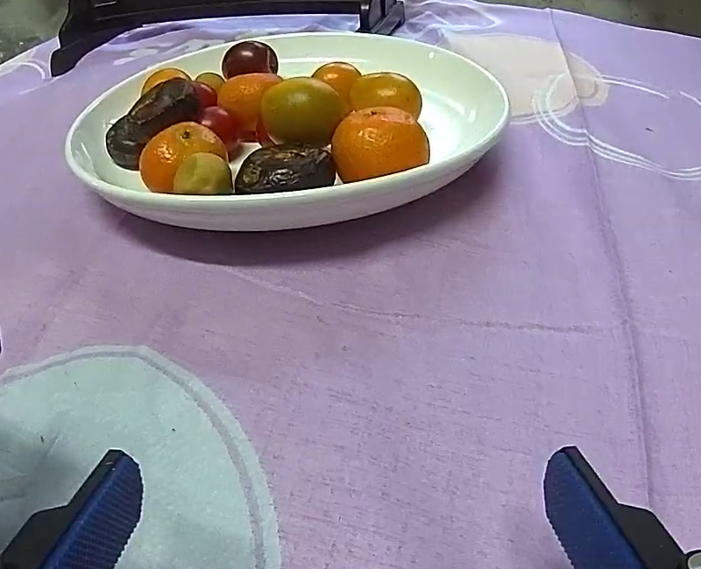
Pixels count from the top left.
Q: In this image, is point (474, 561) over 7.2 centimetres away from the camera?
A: Yes.
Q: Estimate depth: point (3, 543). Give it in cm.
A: Approximately 13.4 centimetres.
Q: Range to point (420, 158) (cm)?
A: The camera is 23.6 centimetres from point (420, 158).
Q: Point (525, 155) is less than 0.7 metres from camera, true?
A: Yes.
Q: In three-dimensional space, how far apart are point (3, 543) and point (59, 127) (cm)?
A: Roughly 33.1 centimetres.
